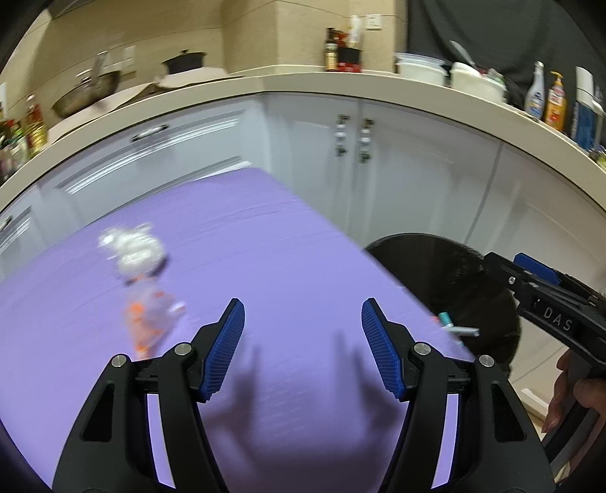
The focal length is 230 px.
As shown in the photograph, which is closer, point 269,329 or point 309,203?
point 269,329

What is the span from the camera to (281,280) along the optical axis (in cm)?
19.8

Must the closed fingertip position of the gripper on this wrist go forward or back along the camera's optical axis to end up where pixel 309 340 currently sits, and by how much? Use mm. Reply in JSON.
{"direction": "forward", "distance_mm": 25}

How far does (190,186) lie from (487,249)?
61.3 cm

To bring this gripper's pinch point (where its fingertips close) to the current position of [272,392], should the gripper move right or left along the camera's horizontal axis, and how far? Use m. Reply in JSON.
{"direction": "left", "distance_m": 0.020}

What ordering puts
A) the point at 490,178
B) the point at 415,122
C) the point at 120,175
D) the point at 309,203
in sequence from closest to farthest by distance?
the point at 490,178 → the point at 415,122 → the point at 120,175 → the point at 309,203

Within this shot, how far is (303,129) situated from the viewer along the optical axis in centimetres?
66.5

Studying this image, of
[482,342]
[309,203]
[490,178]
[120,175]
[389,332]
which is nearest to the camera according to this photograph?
[389,332]

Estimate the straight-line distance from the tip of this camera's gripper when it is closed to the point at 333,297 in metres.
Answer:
0.060

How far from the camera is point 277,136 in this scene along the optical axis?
77.3cm

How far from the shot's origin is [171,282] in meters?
0.194

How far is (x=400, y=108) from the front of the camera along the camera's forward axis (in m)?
0.418

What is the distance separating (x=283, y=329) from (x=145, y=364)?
10.8 cm

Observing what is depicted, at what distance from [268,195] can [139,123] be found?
51.9 cm

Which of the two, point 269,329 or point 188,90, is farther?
point 188,90

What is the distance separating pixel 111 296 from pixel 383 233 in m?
0.633

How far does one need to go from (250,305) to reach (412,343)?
130mm

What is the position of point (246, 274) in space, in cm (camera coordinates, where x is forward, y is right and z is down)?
(20.3, -5.1, 2.6)

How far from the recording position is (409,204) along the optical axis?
1.737ft

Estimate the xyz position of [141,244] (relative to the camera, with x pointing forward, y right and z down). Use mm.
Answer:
(191, -161, -1)

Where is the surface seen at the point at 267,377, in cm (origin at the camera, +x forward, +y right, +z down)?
(13.5, -2.4, 8.6)

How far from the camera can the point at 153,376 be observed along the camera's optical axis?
62 mm

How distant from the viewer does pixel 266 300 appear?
0.181 m

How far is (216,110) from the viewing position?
2.029ft

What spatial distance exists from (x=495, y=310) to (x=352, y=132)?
51.4 centimetres

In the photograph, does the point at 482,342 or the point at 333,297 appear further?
the point at 482,342

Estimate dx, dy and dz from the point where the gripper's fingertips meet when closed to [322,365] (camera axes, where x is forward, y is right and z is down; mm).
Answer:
(11, 13, 46)
